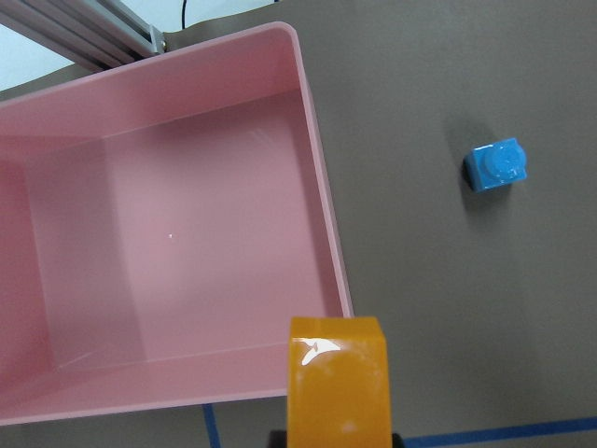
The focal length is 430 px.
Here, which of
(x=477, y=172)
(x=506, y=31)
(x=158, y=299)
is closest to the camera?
(x=477, y=172)

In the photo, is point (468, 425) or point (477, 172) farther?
point (468, 425)

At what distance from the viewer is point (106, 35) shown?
33.8 cm

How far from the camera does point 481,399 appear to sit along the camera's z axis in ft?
1.126

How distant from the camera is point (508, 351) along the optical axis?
340 millimetres

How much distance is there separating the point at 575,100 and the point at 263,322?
12.18 inches

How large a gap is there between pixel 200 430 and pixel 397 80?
0.353 meters

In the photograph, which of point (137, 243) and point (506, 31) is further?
point (137, 243)

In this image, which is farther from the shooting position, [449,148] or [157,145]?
[157,145]

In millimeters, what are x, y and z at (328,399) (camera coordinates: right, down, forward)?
(9, 56, 135)

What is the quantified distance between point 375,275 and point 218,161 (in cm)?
17.2

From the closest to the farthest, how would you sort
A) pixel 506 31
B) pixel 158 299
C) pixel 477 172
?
pixel 477 172, pixel 506 31, pixel 158 299

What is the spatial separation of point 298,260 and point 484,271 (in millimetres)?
152

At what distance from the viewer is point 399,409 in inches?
14.00

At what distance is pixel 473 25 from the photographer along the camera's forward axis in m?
0.349

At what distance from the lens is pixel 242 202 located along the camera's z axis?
1.262 ft

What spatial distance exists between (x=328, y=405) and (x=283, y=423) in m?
0.268

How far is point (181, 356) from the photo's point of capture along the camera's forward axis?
1.294ft

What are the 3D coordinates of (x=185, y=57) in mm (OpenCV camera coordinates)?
(-78, -113, 295)

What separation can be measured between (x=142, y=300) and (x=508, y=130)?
35.1 cm

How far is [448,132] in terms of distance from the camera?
35.2cm

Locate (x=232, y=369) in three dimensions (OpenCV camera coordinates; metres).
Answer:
(-0.054, 0.118, 0.348)

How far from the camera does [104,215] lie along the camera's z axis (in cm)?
41.2
